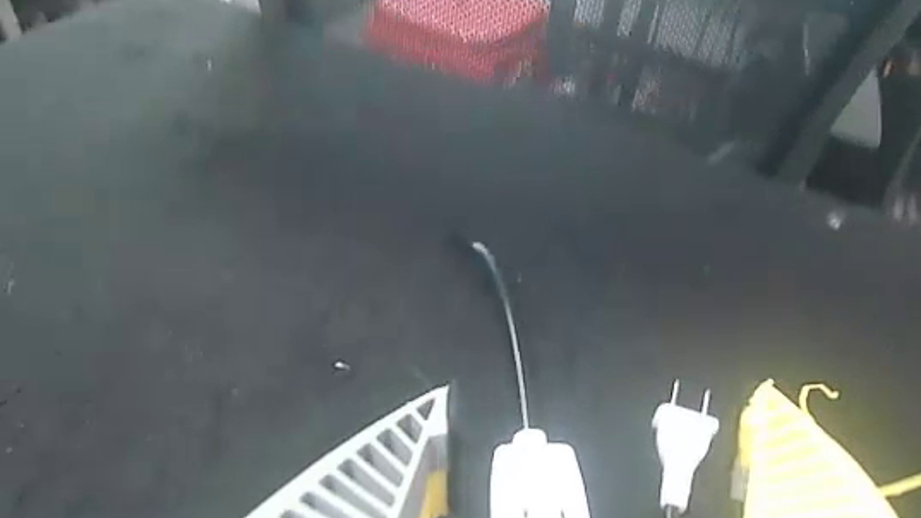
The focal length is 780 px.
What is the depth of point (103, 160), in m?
0.394
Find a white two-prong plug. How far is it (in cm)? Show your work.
Pixel: (683, 431)
Endpoints: (656, 437), (704, 456)
Apparent size = sqrt((704 - 656)^2 + (456 - 437)^2) = 52 px
Physical size ≈ 1.9 cm
Depth = focal length * physical size / apparent size = 780 * 1.9 / 52 = 28.5 cm
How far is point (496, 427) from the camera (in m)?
0.298
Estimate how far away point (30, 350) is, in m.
0.300
